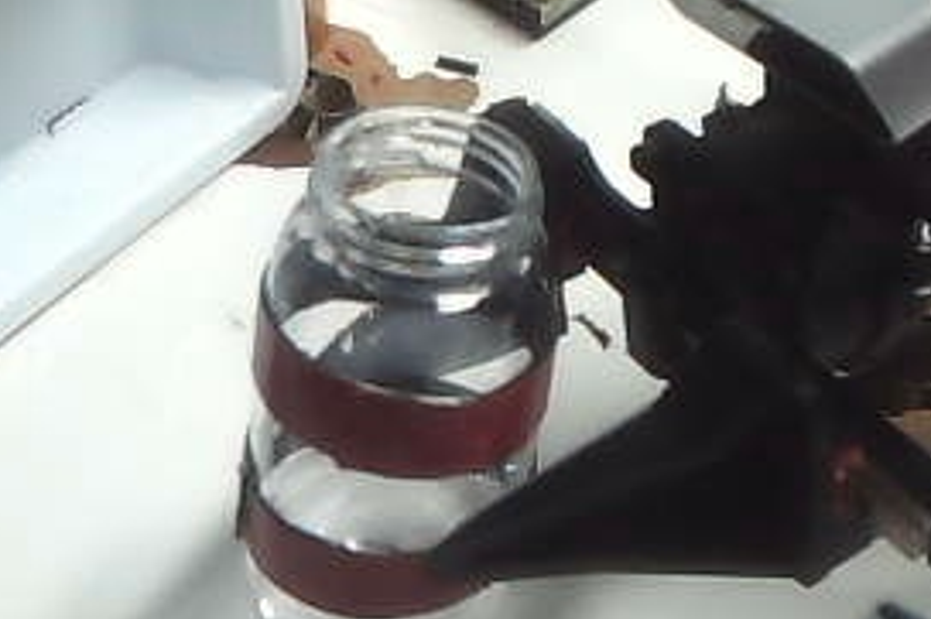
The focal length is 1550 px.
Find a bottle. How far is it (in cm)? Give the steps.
Position in the image: (405, 302)
Opposite edges: (255, 367), (544, 403)
Size in pixels = √((544 - 255)² + (403 - 367)²) = 291 px
Real size ≈ 5.7 cm
Distance from the camera = focal length · real size / size in pixels = 1550 · 5.7 / 291 = 30.4 cm
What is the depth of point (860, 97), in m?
0.290
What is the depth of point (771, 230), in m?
0.336
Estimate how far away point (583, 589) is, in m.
0.428
